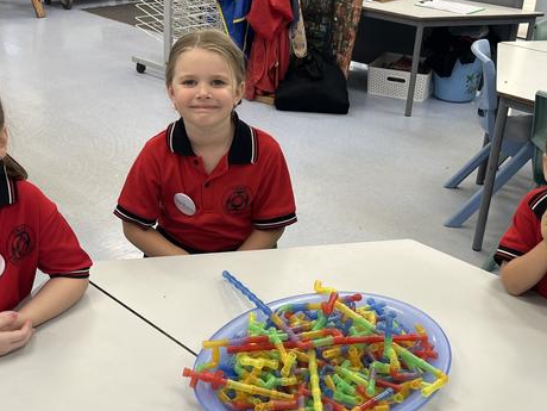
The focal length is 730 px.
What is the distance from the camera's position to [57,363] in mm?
1090

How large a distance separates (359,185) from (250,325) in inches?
95.4

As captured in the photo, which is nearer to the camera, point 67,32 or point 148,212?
point 148,212

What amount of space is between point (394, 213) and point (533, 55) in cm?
90

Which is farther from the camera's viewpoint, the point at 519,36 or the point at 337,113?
the point at 519,36

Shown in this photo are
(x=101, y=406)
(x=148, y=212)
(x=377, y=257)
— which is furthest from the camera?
(x=148, y=212)

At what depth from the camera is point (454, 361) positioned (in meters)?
1.13

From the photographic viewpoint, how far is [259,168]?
1.71 metres

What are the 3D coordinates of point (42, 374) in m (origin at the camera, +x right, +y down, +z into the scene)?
(-0.34, 0.25, 1.06)

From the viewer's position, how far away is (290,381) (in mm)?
996

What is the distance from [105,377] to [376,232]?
2.09 meters

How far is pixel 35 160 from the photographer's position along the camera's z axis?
3.57m

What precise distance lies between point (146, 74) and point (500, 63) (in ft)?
8.97

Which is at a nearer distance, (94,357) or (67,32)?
(94,357)

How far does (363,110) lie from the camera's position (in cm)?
456

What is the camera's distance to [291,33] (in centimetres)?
440

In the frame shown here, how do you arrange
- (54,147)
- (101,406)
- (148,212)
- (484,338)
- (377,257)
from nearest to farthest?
(101,406), (484,338), (377,257), (148,212), (54,147)

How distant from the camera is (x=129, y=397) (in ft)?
3.36

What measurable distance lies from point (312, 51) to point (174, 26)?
1004mm

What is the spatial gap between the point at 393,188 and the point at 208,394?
8.42ft

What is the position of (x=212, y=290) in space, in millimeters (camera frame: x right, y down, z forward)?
(-110, 152, 1297)

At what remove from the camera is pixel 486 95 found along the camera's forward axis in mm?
2877

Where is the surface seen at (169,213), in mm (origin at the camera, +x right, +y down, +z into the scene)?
(-253, 20, 1762)
